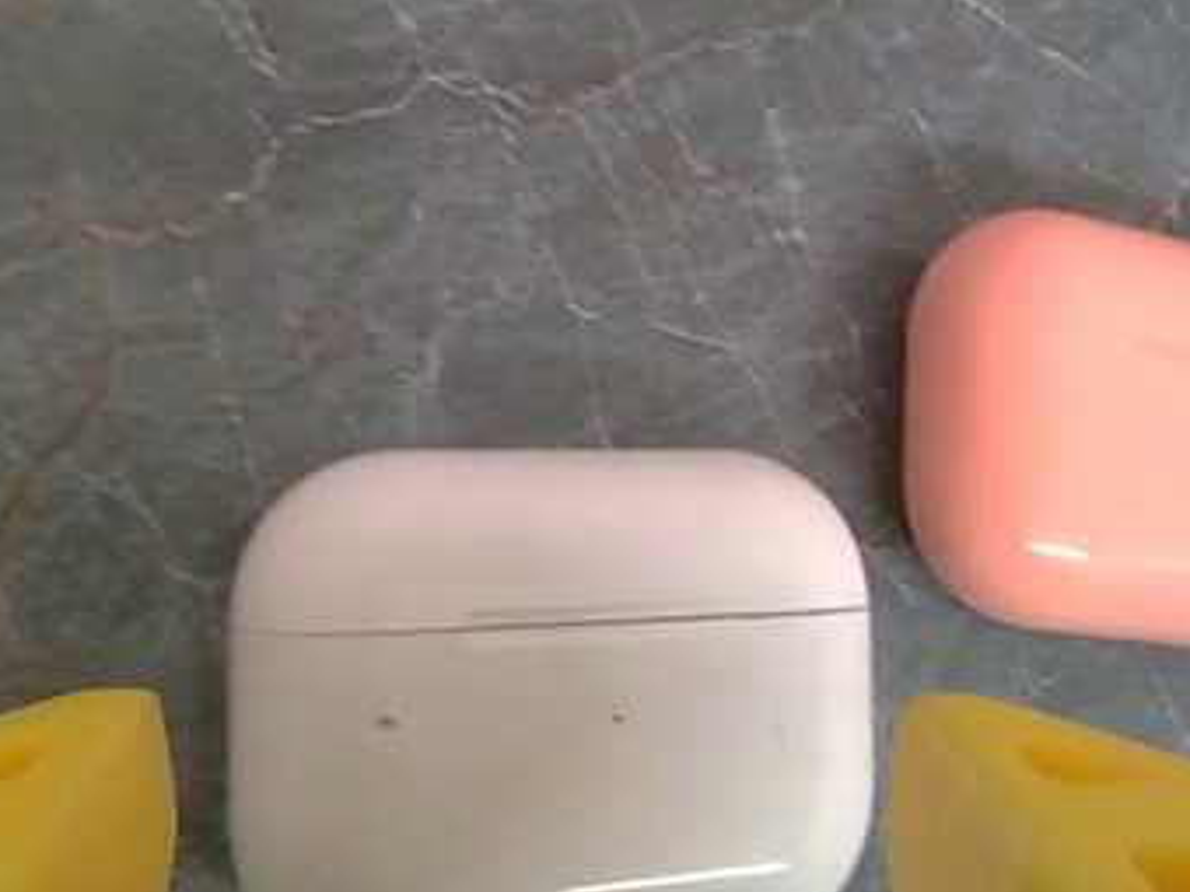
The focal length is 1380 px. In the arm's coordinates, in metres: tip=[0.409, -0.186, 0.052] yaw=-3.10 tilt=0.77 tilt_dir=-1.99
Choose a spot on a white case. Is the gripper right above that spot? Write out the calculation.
White case: at (547, 711)
Going straight down, the gripper lands at: (442, 732)
Offset right in the image ≈ 0.009 m
Offset up in the image ≈ 0.002 m
Image right, in the arm's axes = (cos(yaw), sin(yaw)) = (cos(-3.10), sin(-3.10)) = (-0.999, -0.042)
Image up, in the arm's axes = (-sin(yaw), cos(yaw)) = (0.042, -0.999)
Move = offset right × image right + offset up × image up = 0.009 × (-0.999, -0.042) + 0.002 × (0.042, -0.999) = (-0.009, -0.002) m
Goal = tip + move = (0.409, -0.186) + (-0.009, -0.002) = (0.400, -0.188) m
Length of the move = √((-0.009)² + (-0.002)²) = 0.009 m
Lined up (within 0.02 m)? 0.009 < 0.02, so yes
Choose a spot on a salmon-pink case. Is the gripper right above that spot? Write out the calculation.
Salmon-pink case: at (1146, 428)
Going straight down, the gripper lands at: (442, 732)
Offset right in the image ≈ 0.076 m
Offset up in the image ≈ 0.026 m
Image right, in the arm's axes = (cos(yaw), sin(yaw)) = (cos(-3.10), sin(-3.10)) = (-0.999, -0.042)
Image up, in the arm's axes = (-sin(yaw), cos(yaw)) = (0.042, -0.999)
Move = offset right × image right + offset up × image up = 0.076 × (-0.999, -0.042) + 0.026 × (0.042, -0.999) = (-0.075, -0.029) m
Goal = tip + move = (0.409, -0.186) + (-0.075, -0.029) = (0.334, -0.215) m
Length of the move = √((-0.075)² + (-0.029)²) = 0.080 m
Lined up (within 0.02 m)? 0.080 ≥ 0.02, so no
